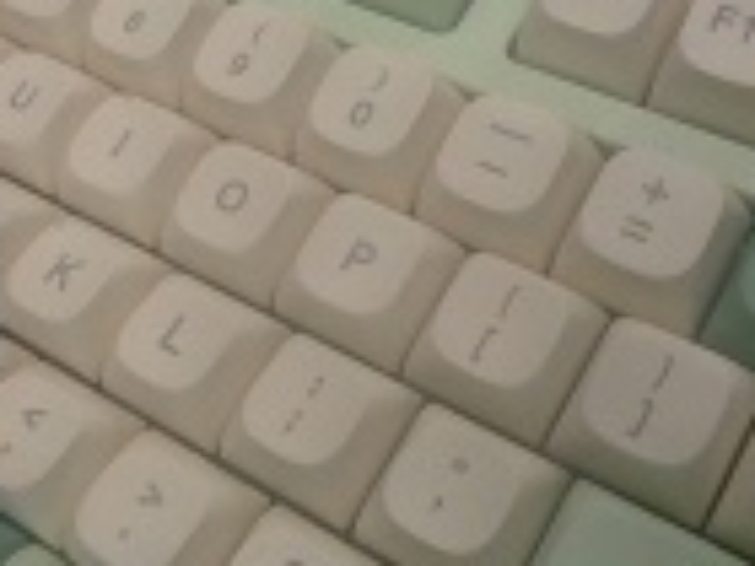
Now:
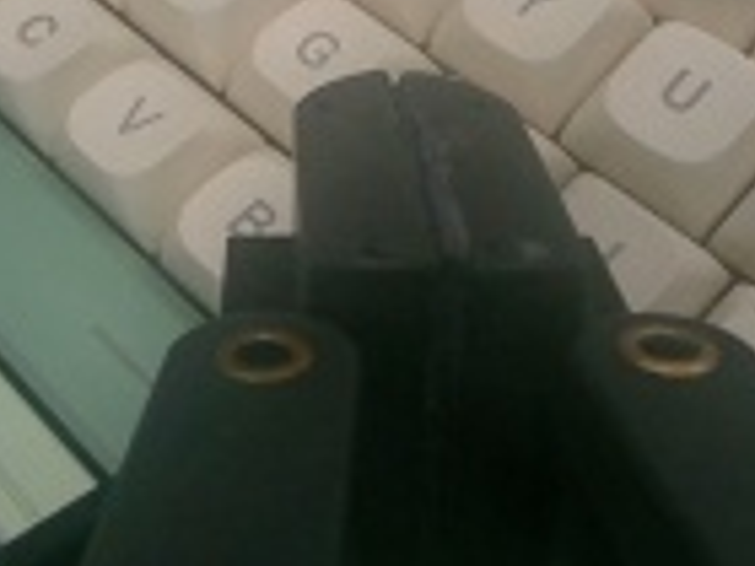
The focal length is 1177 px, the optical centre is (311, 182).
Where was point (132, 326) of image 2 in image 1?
out of view
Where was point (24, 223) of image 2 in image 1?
out of view
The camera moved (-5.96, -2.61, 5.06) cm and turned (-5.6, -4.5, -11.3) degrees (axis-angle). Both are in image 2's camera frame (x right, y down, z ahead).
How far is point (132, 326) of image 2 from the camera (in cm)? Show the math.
Match in image 1: out of view, so can't triangulate
Depth by eye ~ 11.7 cm
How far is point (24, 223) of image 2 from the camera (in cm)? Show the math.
Match in image 1: out of view, so can't triangulate
Depth by eye ~ 12.5 cm
